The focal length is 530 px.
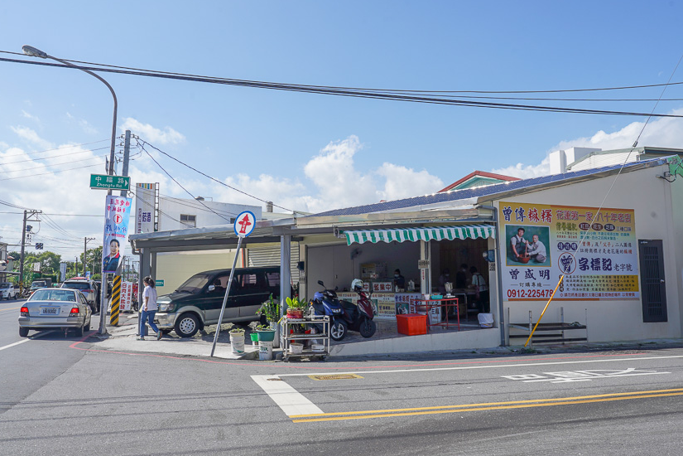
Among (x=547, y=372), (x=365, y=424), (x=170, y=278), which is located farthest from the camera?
(x=170, y=278)

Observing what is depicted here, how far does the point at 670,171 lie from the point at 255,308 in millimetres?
13428

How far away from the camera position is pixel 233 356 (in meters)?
11.5

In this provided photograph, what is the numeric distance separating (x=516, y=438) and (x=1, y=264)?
202 feet

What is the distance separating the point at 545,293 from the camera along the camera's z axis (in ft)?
46.6

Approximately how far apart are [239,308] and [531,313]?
821 cm

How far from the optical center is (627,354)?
12203 millimetres

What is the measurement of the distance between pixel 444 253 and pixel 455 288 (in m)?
1.91

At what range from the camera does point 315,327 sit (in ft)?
38.1

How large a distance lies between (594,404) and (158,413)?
18.0 feet

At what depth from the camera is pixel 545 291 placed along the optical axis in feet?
46.6

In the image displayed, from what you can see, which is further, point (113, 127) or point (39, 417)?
point (113, 127)

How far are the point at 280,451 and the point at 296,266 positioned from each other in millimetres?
16785

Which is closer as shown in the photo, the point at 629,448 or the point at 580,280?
the point at 629,448

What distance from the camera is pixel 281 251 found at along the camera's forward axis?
42.8 feet

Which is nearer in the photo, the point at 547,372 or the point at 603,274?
the point at 547,372

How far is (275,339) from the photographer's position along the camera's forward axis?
12.2 meters

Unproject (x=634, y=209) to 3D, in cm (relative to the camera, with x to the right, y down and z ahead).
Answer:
(876, -56, 1567)

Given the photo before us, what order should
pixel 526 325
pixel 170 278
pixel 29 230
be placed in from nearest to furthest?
pixel 526 325
pixel 170 278
pixel 29 230

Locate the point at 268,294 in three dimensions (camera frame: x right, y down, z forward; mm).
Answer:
(-2242, 2050, 16220)

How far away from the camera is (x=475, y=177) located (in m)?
27.5

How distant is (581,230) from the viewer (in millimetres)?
14918

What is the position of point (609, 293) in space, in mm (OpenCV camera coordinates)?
(7718, 1870, 15117)
